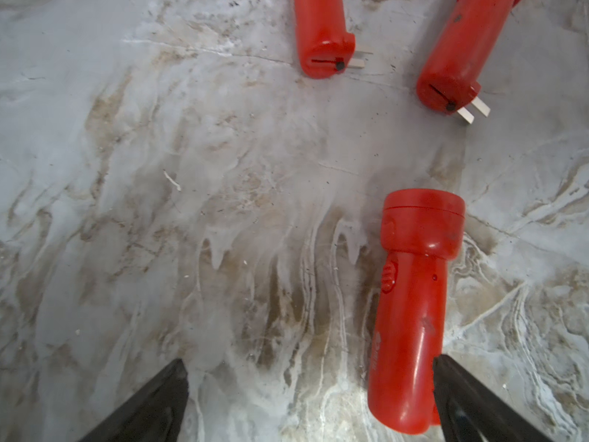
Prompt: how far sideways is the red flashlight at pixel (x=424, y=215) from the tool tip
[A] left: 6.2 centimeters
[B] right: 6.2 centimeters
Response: B

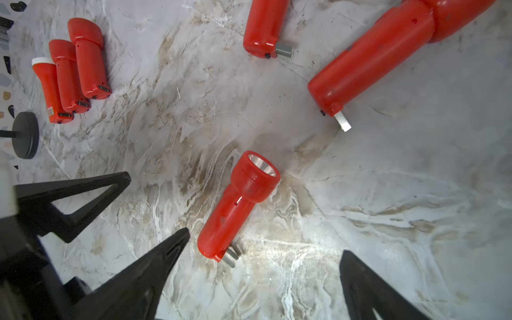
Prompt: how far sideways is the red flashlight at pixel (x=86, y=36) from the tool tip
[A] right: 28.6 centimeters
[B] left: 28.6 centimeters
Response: B

